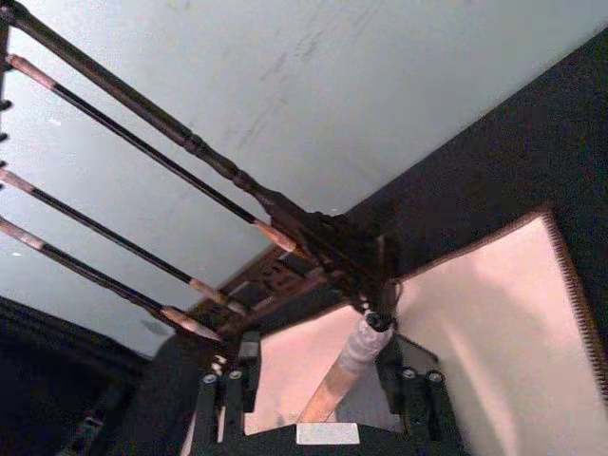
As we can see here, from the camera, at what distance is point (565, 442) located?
169 mm

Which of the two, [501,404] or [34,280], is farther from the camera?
[34,280]

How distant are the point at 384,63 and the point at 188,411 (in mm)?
535

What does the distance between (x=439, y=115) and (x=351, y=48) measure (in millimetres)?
110

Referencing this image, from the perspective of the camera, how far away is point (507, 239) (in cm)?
25.2

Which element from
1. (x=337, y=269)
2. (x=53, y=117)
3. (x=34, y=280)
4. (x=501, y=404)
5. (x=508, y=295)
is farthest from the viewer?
(x=34, y=280)

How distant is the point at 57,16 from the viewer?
1.230 feet

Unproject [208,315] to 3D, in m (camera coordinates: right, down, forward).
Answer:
(-0.107, 0.100, 0.427)

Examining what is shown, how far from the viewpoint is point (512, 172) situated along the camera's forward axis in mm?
289

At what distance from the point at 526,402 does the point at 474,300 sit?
72mm

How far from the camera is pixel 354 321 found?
34.4 cm

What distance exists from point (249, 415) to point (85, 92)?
1.367 feet

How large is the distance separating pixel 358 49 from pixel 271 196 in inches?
6.91

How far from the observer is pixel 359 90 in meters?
0.374

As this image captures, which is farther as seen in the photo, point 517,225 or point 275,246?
point 275,246

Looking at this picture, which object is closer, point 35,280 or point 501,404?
point 501,404

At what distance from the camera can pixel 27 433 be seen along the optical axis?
853 mm

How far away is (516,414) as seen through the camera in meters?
0.192

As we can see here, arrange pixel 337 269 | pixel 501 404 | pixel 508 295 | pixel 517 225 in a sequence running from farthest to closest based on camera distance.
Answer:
1. pixel 337 269
2. pixel 517 225
3. pixel 508 295
4. pixel 501 404

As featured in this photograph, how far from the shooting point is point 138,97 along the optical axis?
0.778 ft

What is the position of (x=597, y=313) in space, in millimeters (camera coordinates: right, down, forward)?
(151, 43, 189)

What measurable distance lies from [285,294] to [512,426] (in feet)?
0.707

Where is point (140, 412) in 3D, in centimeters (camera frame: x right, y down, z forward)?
(-33.9, 38.7, 77.8)
